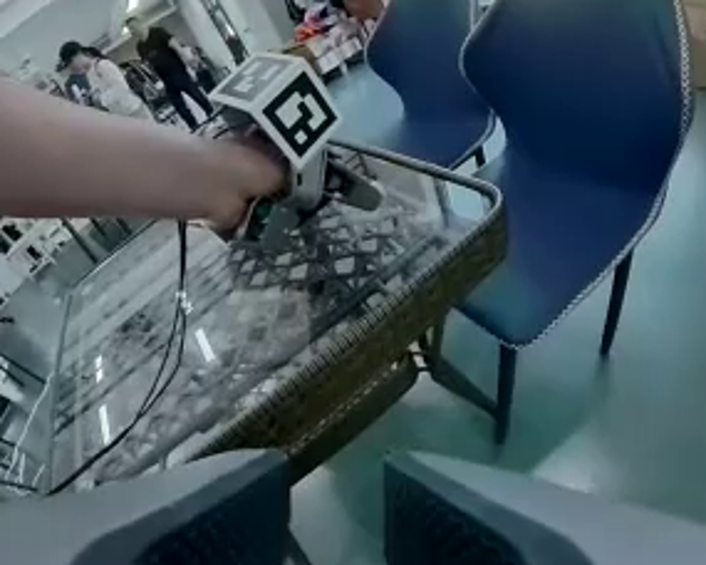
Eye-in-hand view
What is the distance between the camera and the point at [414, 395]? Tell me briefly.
Looks like 0.969 meters.
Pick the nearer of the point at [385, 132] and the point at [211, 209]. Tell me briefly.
That would be the point at [211, 209].
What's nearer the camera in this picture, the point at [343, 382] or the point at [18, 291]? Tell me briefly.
The point at [343, 382] is closer.
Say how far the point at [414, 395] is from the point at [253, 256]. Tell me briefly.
Looks like 0.644 meters.
